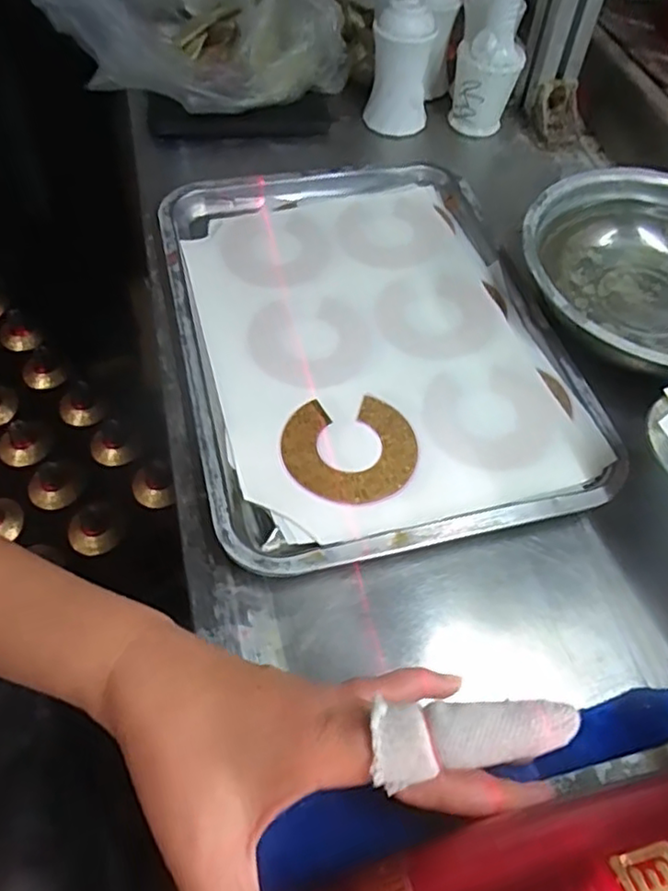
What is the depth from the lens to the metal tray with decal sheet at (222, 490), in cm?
45.7
